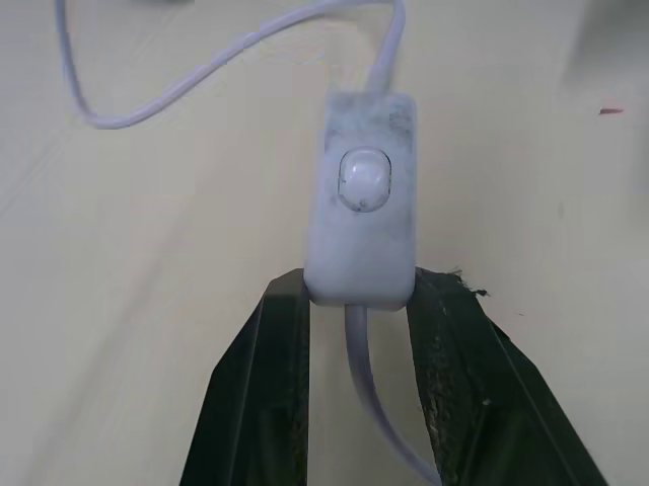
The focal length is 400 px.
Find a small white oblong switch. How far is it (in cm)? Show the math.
Location: (361, 198)
Opposite edges: (338, 179), (389, 179)
Span in the image = 389 - 338 = 51 px
Real span ≈ 1.1 cm
Distance = focal length * real span / span in the image = 400 * 1.1 / 51 = 8.6 cm
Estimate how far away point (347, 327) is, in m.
0.09
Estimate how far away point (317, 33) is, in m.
0.20
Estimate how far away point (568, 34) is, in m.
0.17
